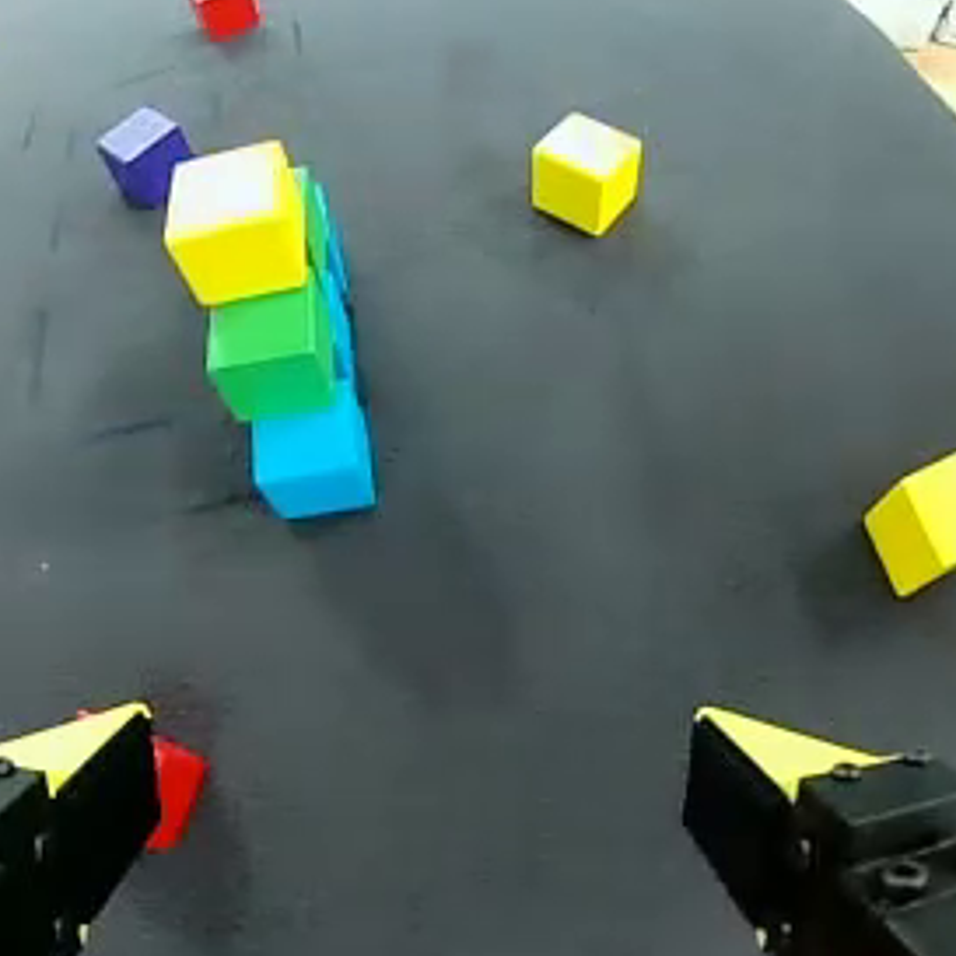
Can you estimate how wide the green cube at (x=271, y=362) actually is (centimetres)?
approximately 3.3 centimetres
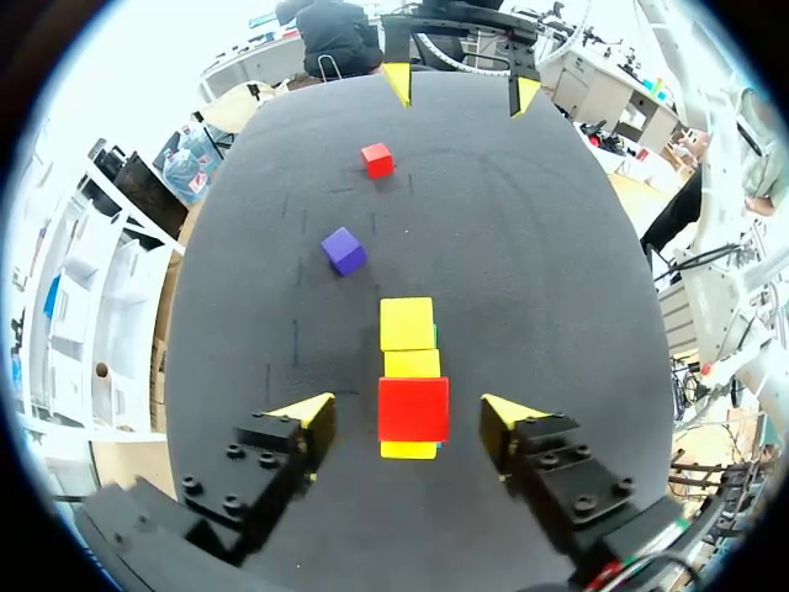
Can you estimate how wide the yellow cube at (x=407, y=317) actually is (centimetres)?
approximately 3.0 centimetres
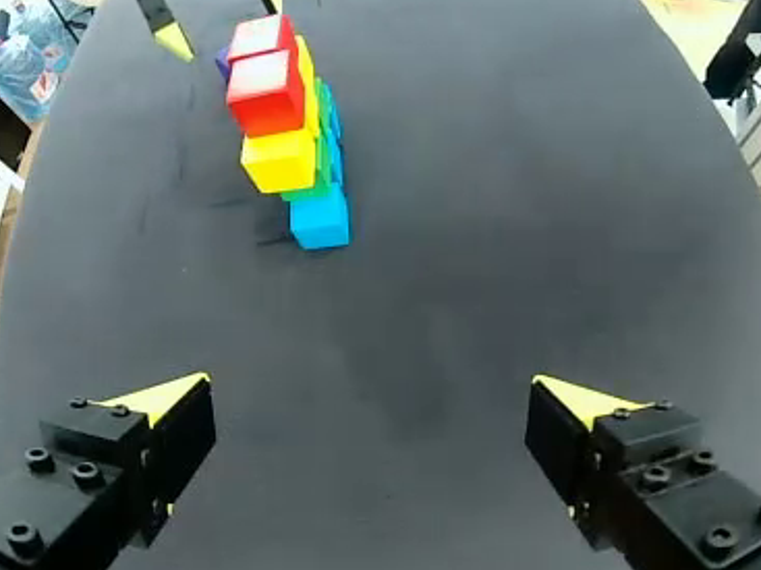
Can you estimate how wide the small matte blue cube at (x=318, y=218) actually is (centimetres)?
approximately 3.3 centimetres
